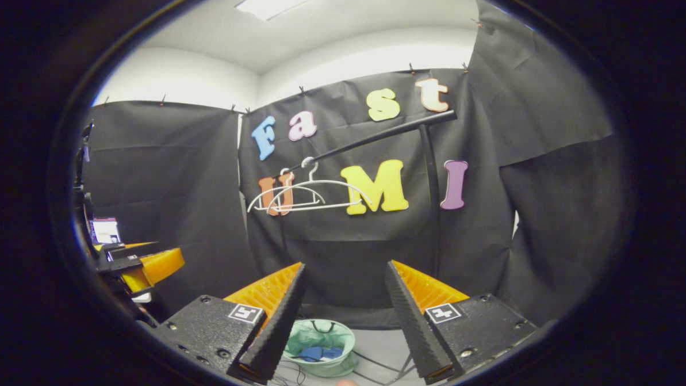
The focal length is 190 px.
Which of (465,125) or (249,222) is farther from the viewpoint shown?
(249,222)

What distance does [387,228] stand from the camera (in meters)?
0.980

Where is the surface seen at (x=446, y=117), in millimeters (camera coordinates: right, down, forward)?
(167, -139, 240)

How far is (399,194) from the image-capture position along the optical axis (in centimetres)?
94.7

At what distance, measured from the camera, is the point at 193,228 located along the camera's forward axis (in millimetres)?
848

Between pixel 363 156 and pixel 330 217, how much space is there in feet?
1.460

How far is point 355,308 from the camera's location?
3.569 ft

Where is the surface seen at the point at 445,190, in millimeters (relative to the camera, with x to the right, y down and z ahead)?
(559, -14, 888)

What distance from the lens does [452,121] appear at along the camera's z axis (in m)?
0.851

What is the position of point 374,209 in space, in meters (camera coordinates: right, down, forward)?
(0.173, 0.103, 0.989)

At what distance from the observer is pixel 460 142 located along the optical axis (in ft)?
2.776

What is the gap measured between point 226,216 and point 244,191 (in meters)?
0.269

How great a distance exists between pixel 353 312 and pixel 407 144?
1.330 meters

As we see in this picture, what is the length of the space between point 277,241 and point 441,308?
128.6cm

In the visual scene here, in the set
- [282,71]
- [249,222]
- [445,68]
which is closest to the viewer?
[445,68]

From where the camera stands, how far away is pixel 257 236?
4.107 ft

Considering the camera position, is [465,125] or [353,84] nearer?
[465,125]

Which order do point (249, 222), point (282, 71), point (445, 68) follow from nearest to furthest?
point (445, 68) < point (249, 222) < point (282, 71)

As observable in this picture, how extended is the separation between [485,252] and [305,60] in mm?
2584

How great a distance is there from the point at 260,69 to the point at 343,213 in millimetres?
2332

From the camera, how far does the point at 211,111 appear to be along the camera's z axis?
3.213ft

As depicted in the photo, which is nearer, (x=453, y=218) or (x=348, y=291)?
(x=453, y=218)

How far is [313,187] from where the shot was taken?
111.1 centimetres
